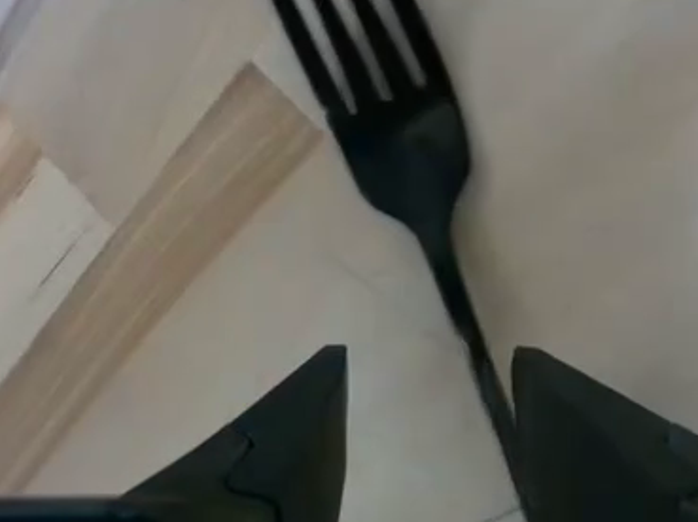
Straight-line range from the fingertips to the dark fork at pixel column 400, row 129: 4.7 centimeters.
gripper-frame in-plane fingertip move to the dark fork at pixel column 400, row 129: 0.6 centimeters left, 3.9 centimeters up.
